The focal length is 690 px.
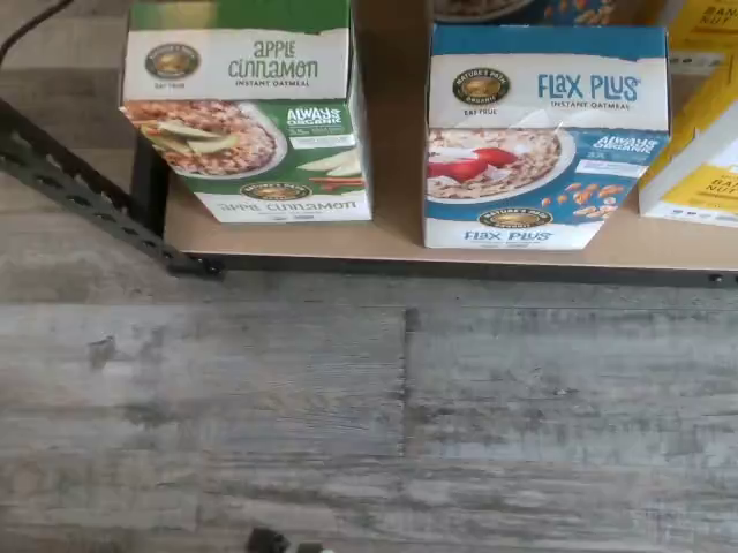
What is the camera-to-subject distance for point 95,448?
631 mm

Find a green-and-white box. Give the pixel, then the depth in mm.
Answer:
(241, 111), 376 mm

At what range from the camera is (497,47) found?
369mm

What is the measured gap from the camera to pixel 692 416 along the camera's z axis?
1.958ft

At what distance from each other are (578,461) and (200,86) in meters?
0.431

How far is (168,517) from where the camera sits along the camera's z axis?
0.616 m

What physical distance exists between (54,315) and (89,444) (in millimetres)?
125

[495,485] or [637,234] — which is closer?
[637,234]

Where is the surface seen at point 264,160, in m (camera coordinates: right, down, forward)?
(-0.071, -0.080, 0.435)

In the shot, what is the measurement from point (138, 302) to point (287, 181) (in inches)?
10.24

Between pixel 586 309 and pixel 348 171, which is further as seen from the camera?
pixel 586 309

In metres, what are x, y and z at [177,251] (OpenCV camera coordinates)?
(-0.160, -0.030, 0.552)

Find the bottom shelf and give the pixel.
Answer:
(393,239)

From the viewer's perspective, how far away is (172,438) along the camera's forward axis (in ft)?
2.057

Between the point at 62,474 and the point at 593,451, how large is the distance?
1.539ft

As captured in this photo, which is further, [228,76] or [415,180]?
[415,180]

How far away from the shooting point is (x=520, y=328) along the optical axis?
621 mm

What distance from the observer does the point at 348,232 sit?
565mm

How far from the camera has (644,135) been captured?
35.6 centimetres
